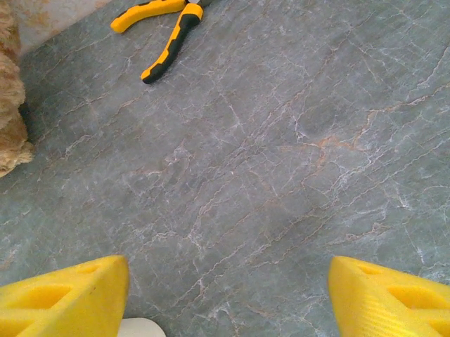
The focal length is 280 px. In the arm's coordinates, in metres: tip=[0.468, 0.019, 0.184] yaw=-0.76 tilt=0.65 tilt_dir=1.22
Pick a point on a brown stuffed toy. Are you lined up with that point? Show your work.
Brown stuffed toy: at (16, 150)
Spot straight below the gripper: (281, 228)
Offset right in the picture ≈ -0.289 m
Offset up in the picture ≈ 0.083 m
Picture right, in the arm's axes = (cos(yaw), sin(yaw)) = (cos(-0.76), sin(-0.76)) = (0.725, -0.689)
Picture up, in the arm's axes = (-sin(yaw), cos(yaw)) = (0.689, 0.725)
Move = offset right × picture right + offset up × picture up = -0.289 × (0.725, -0.689) + 0.083 × (0.689, 0.725) = (-0.152, 0.259) m
Goal = tip + move = (0.468, 0.019) + (-0.152, 0.259) = (0.316, 0.278) m
Length of the move = √((-0.152)² + 0.259²) = 0.300 m
Lined up (within 0.02 m)? 0.300 ≥ 0.02, so no
